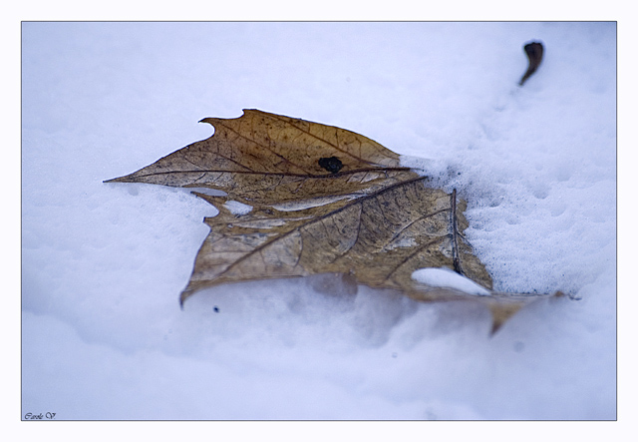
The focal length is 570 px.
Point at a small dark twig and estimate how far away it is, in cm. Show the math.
Pixel: (532, 58)
Opposite edges: (521, 85), (537, 42)
Size in pixels = sqrt((537 - 521)**2 + (85 - 42)**2) = 46 px
Physical size ~ 1.8 cm
Distance from the camera = focal length * physical size / size in pixels = 570 * 1.8 / 46 = 22.3 cm
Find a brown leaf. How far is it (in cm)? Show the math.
Pixel: (321, 212)
Opposite edges: (115, 179), (536, 295)
Size in pixels = sqrt((536 - 115)**2 + (295 - 179)**2) = 437 px
Physical size ~ 12.9 cm
Distance from the camera = focal length * physical size / size in pixels = 570 * 12.9 / 437 = 16.8 cm
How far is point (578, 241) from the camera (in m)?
0.17
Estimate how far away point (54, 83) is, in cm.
21.1
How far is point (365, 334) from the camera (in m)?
0.15
